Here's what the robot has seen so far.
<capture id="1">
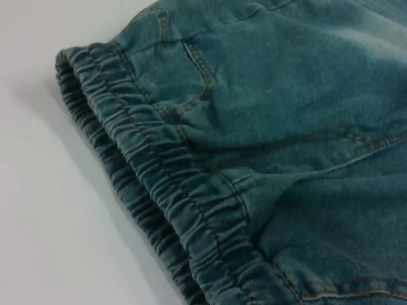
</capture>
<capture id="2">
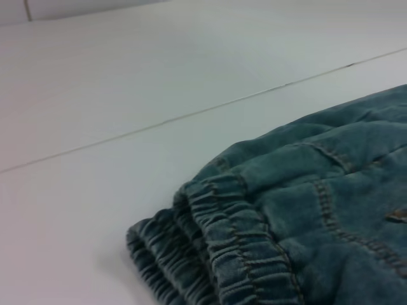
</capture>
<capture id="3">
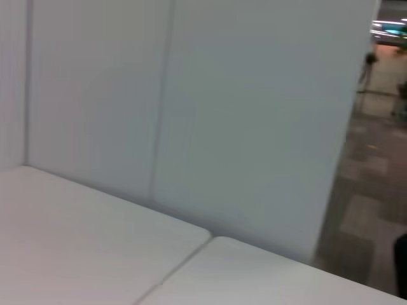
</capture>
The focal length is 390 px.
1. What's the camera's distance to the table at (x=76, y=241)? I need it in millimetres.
The table at (x=76, y=241) sits about 718 millimetres away.
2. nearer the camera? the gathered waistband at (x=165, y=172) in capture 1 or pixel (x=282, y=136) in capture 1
Going with the gathered waistband at (x=165, y=172) in capture 1.
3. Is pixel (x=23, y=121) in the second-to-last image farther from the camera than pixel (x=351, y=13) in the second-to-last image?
no
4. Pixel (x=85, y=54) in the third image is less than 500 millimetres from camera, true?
no
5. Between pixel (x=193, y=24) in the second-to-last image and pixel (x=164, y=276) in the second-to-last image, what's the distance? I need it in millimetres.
Just about 616 millimetres.
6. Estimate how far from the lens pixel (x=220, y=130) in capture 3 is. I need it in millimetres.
Looks like 797 millimetres.
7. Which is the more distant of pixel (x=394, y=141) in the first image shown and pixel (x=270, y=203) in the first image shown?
Looks like pixel (x=394, y=141) in the first image shown.
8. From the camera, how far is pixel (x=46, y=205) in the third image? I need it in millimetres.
About 849 millimetres.
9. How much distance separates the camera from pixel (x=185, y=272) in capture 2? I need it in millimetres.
Pixel (x=185, y=272) in capture 2 sits about 218 millimetres away.
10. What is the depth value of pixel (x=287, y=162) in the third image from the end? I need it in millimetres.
266 millimetres from the camera.
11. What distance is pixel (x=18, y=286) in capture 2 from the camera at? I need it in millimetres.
Depth: 239 millimetres.
